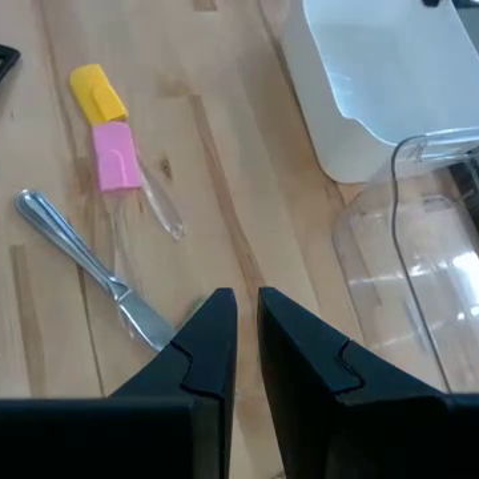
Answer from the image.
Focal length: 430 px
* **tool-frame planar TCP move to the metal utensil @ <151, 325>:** Left by 5.4cm; down by 11.3cm.
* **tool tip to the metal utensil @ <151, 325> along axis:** 17.1cm.
